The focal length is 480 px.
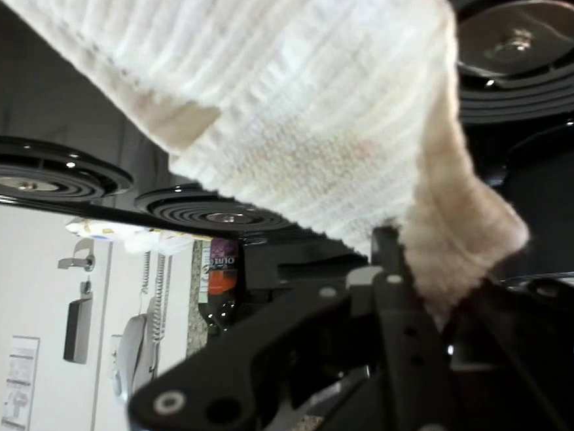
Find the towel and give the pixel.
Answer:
[317, 109]

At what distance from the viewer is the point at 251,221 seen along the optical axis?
65.3 cm

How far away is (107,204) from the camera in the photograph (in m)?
0.570

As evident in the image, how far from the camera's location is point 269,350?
0.327 ft

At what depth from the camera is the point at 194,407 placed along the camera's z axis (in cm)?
8.6

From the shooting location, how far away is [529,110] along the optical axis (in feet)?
0.861

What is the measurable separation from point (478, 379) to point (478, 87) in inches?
7.34

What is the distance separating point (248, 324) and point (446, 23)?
0.298 ft

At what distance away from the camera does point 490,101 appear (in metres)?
0.255

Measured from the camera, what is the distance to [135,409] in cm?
8.5

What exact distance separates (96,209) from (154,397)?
55.4 cm

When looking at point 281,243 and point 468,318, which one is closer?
point 468,318

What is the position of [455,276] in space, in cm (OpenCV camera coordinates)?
(4.6, 1.7, 13.0)

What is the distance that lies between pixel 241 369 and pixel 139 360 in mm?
1275

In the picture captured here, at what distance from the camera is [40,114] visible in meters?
0.326

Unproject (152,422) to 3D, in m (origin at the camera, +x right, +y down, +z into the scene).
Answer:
(-0.022, 0.035, 0.082)

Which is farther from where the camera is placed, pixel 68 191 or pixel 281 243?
pixel 281 243

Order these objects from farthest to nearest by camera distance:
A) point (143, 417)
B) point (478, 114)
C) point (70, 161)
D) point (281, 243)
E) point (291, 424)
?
point (281, 243) → point (70, 161) → point (478, 114) → point (291, 424) → point (143, 417)
